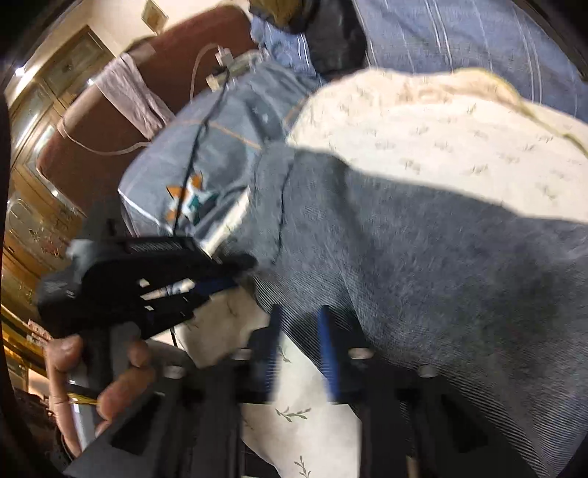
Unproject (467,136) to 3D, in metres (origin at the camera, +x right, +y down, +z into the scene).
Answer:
(0.163, -0.111, 0.150)

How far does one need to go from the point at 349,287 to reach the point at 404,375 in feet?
0.228

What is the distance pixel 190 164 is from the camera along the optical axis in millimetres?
315

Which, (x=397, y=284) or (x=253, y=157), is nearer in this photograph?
(x=397, y=284)

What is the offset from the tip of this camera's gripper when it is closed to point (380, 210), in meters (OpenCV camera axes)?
(0.057, -0.066, 0.021)

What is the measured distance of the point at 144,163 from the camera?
339mm

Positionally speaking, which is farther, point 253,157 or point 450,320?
point 253,157

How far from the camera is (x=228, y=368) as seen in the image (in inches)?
2.82

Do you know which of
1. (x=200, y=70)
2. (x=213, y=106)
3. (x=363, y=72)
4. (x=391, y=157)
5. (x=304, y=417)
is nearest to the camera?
(x=304, y=417)

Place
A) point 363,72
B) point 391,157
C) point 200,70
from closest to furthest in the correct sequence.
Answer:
1. point 391,157
2. point 363,72
3. point 200,70

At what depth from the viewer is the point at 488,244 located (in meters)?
0.102

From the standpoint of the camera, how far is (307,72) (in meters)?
0.372

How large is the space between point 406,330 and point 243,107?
0.431 meters

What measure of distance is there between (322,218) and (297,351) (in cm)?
9.7

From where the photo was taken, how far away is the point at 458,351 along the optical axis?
8.7cm

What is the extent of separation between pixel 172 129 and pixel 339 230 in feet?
1.426

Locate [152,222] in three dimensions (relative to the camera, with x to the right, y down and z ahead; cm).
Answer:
(-23.9, -4.8, 31.4)

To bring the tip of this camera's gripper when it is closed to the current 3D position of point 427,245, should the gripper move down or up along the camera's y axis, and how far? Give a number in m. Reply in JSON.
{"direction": "up", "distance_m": 0.040}

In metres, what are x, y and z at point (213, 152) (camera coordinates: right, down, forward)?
(-0.136, -0.161, 0.322)

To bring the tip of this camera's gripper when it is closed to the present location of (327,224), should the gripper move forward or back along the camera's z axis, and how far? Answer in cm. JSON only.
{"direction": "forward", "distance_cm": 2.7}

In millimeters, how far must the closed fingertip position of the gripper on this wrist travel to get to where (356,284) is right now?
38

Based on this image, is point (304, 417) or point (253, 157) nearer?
point (304, 417)

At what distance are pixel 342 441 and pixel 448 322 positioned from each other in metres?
0.092

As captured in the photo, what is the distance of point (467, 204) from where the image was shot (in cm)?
12.1

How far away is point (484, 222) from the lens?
109mm

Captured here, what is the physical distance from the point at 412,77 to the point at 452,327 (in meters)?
0.372

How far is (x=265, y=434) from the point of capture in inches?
4.81
